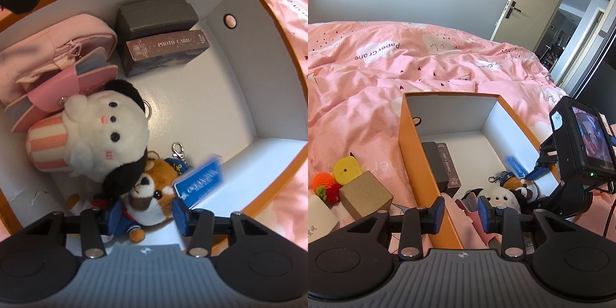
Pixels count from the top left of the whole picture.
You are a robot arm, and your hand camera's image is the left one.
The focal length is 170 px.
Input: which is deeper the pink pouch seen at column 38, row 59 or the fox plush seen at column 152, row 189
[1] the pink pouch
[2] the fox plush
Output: 2
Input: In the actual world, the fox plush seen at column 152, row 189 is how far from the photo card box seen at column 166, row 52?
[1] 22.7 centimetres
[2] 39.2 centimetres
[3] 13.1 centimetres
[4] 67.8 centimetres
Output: 3
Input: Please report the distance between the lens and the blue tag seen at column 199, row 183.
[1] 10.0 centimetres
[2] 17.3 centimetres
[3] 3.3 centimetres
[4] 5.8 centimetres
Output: 2
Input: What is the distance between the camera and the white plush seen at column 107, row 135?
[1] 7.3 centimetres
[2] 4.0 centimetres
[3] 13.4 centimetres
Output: 3
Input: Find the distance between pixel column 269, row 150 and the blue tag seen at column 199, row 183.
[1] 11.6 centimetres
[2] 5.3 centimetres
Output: 1
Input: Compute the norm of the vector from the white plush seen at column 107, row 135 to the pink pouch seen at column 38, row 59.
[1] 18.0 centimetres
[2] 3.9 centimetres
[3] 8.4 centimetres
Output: 3
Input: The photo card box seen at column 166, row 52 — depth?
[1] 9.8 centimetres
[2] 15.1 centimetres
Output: 2
